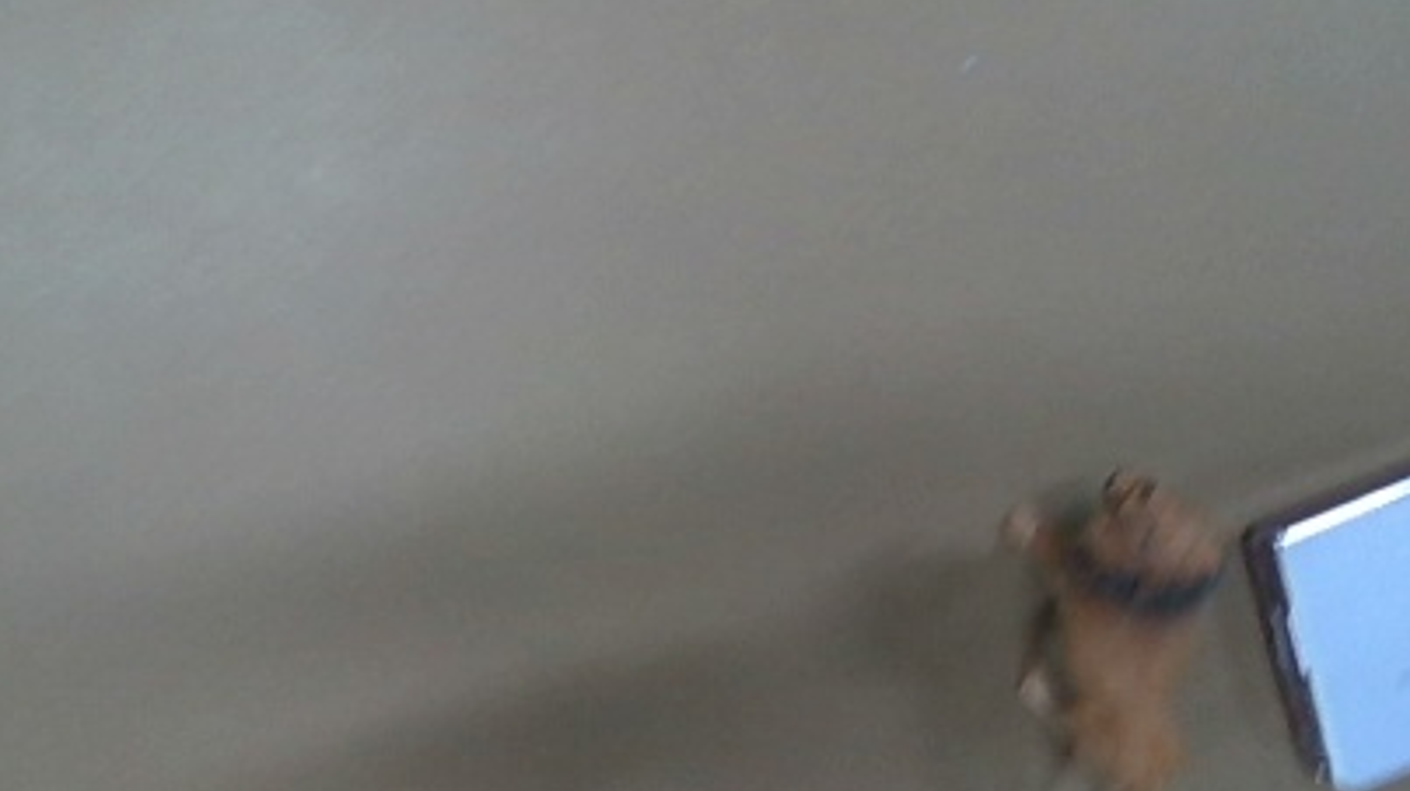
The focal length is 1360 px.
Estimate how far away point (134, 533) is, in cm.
37.0
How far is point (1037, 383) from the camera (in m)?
0.398
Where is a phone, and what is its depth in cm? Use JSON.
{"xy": [1390, 621], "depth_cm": 40.9}
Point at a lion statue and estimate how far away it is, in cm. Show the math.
Location: (1107, 673)
Edges: (1018, 679), (1188, 664)
Span in pixels = sqrt((1188 - 1018)^2 + (679 - 664)^2) = 171 px
Actual span: about 5.0 cm
Distance = focal length * actual span / span in pixels = 1360 * 5.0 / 171 = 39.8 cm
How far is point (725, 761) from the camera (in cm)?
40.2
